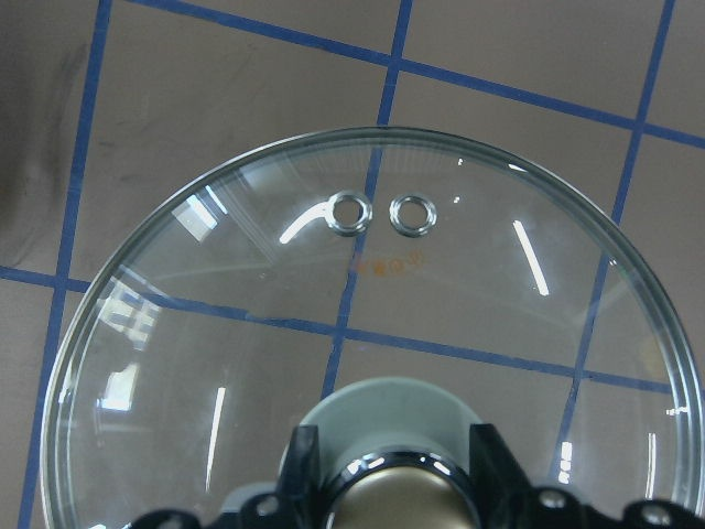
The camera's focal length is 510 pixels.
<question>Distance from camera: which is greater, the spot at (x=192, y=163) or the spot at (x=109, y=407)?</question>
<answer>the spot at (x=192, y=163)</answer>
<question>Is it the spot at (x=685, y=486) or the spot at (x=161, y=27) that's farther from the camera?</question>
<answer>the spot at (x=161, y=27)</answer>
<question>Camera-to-spot at (x=56, y=244) range? Roughly is fine. Say it as you would aloud.</question>
<answer>forty-two centimetres</answer>
<question>Tell me the distance between the camera and the spot at (x=46, y=294). Roughly is fine. Say it as you would aloud.</question>
<answer>forty-two centimetres</answer>
<question>What depth does the camera see the spot at (x=459, y=385) at? Roughly is fine. Say it as you would aloud.</question>
<answer>forty-six centimetres</answer>
<question>In the actual world, the spot at (x=161, y=27) is how far from the spot at (x=685, y=486)? Roughly is fine. Say it as you would aloud.</question>
<answer>forty-five centimetres</answer>
